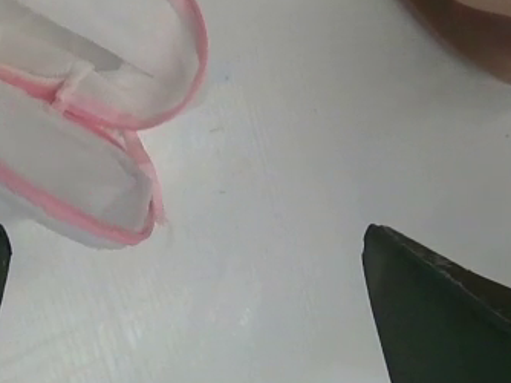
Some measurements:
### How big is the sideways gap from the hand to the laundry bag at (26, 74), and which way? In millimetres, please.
97mm to the left

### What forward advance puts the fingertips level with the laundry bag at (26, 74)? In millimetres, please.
191mm

